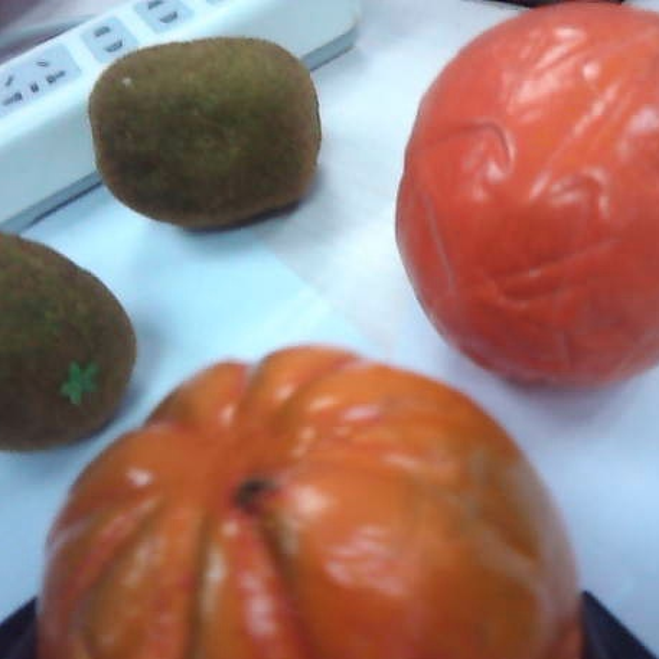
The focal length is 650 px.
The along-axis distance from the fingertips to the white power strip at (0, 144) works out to 6 in.
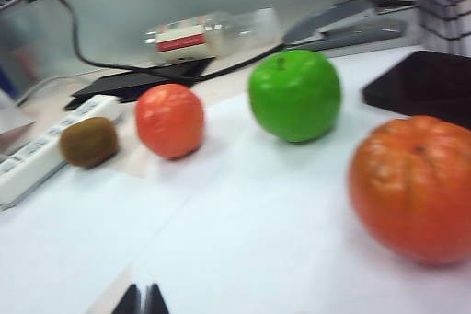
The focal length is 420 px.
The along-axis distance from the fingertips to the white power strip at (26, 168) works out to 13 in.
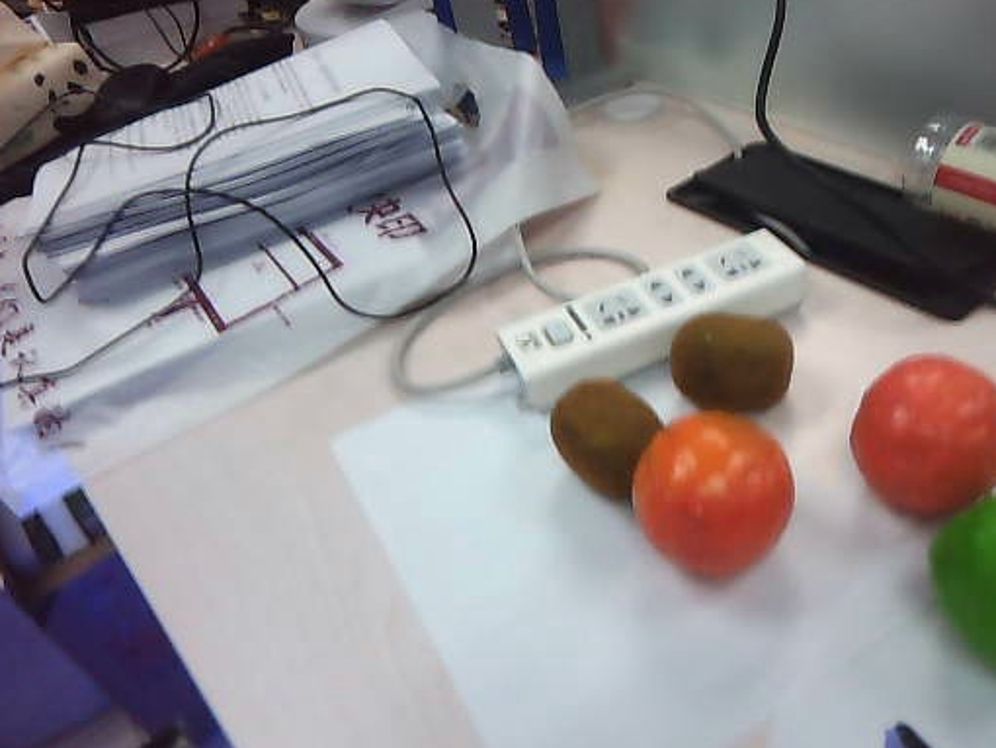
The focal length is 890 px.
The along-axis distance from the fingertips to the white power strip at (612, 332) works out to 16 in.
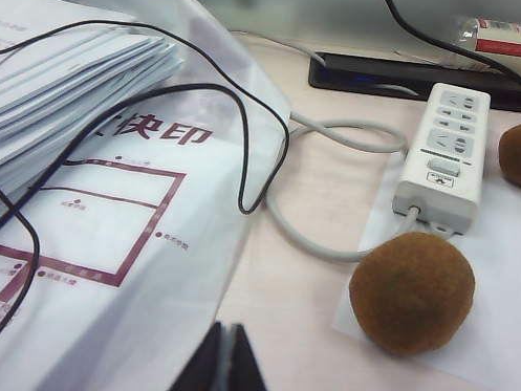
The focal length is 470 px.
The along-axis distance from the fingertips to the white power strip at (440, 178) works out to 9 in.
